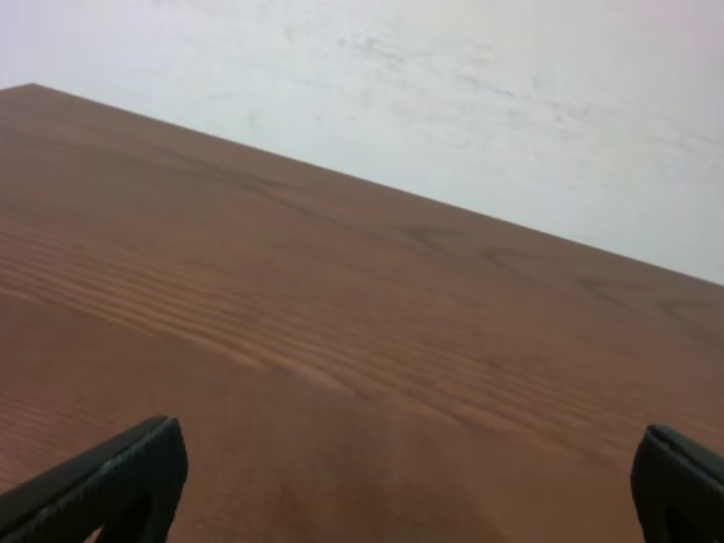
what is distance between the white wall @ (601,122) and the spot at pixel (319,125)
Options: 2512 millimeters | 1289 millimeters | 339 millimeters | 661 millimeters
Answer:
339 millimeters
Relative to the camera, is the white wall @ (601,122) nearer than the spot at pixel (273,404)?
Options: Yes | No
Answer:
No
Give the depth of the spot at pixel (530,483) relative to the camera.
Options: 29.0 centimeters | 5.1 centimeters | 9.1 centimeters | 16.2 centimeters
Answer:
29.0 centimeters
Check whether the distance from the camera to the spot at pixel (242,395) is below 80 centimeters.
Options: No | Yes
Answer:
Yes
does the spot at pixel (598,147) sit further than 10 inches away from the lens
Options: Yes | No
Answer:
Yes
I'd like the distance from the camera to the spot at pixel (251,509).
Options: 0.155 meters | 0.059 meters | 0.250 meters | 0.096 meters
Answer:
0.250 meters
